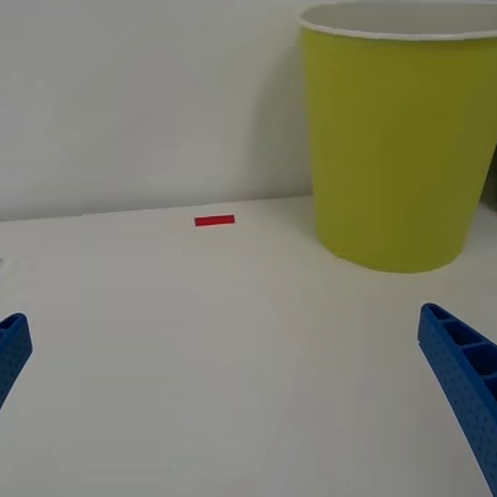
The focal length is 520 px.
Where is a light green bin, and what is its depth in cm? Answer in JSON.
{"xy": [412, 133], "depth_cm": 41.9}
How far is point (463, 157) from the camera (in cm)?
43.6
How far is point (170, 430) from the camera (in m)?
0.35
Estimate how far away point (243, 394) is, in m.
0.38
